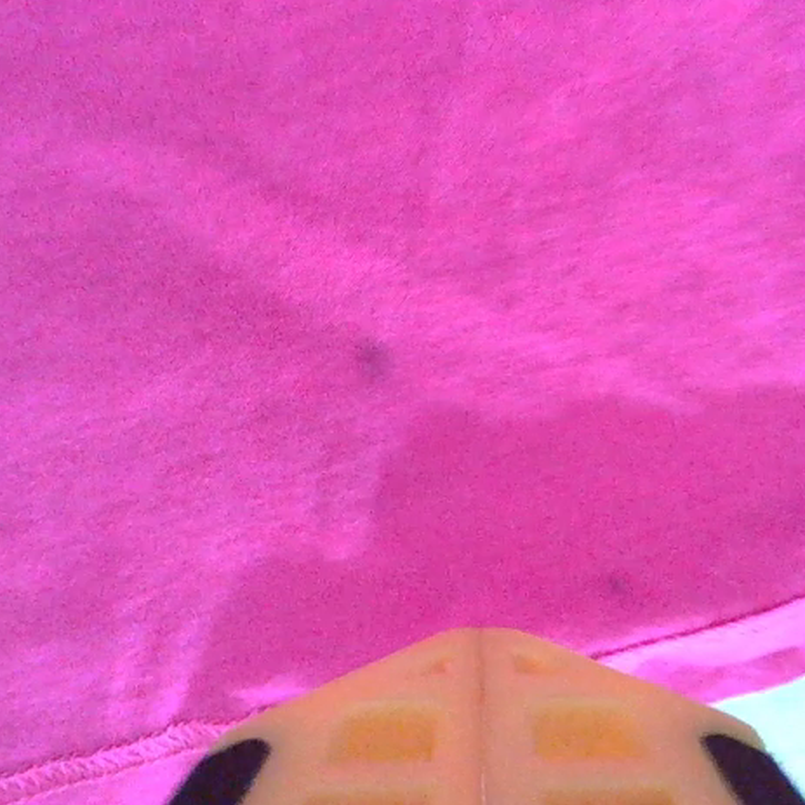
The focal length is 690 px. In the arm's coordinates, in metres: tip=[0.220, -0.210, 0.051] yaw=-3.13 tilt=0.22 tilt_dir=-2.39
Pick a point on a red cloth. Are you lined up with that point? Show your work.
Red cloth: at (372, 319)
Where the gripper would land: (451, 543)
Gap right in the picture ≈ -0.012 m
Gap up in the picture ≈ 0.042 m
Picture right, in the arm's axes = (cos(yaw), sin(yaw)) = (cos(-3.13), sin(-3.13)) = (-1.000, -0.012)
Picture up, in the arm's axes = (-sin(yaw), cos(yaw)) = (0.012, -1.000)
Move = gap right × picture right + gap up × picture up = -0.012 × (-1.000, -0.012) + 0.042 × (0.012, -1.000) = (0.013, -0.042) m
Target = tip + move = (0.220, -0.210) + (0.013, -0.042) = (0.233, -0.252) m
Distance to move = √(0.013² + (-0.042)²) = 0.044 m
Lined up (within 0.02 m)? 0.044 ≥ 0.02, so no
